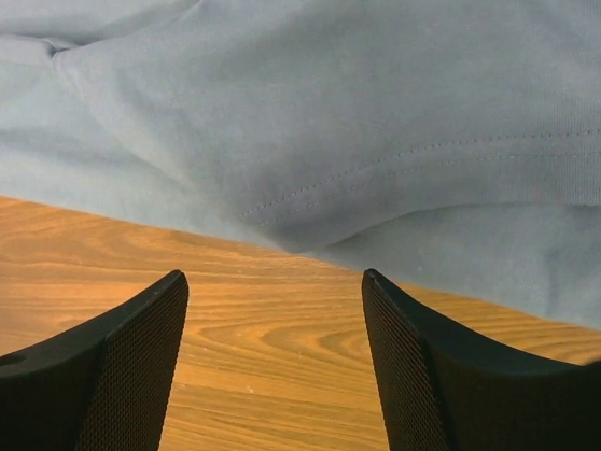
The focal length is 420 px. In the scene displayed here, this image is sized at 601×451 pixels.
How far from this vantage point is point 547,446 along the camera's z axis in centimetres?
4.9

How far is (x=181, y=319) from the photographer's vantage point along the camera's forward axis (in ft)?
0.46

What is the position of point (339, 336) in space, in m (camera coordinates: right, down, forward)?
(0.020, 0.056, 0.216)

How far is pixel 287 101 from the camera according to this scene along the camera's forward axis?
6.93 inches

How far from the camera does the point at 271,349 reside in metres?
0.24

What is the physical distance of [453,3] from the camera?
0.456 ft

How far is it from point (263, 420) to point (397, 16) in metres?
0.24

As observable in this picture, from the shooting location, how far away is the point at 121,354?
9.2 centimetres

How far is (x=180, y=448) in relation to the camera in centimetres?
32.7

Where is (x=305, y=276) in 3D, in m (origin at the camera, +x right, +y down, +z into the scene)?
(0.002, 0.025, 0.210)

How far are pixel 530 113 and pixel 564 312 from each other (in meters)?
0.08

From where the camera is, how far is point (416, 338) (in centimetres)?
8.8

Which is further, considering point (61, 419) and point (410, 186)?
point (410, 186)

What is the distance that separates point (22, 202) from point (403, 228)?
257 mm

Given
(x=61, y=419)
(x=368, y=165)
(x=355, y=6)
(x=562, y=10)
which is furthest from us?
(x=368, y=165)

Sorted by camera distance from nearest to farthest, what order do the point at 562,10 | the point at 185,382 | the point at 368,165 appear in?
1. the point at 562,10
2. the point at 368,165
3. the point at 185,382

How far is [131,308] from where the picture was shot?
0.11m

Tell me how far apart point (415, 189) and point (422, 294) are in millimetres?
49

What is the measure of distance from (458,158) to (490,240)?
3.5cm

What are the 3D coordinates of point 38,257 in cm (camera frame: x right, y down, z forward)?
(-19.1, 2.4, 30.1)

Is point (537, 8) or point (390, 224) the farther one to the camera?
point (390, 224)

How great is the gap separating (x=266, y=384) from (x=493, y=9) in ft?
0.72
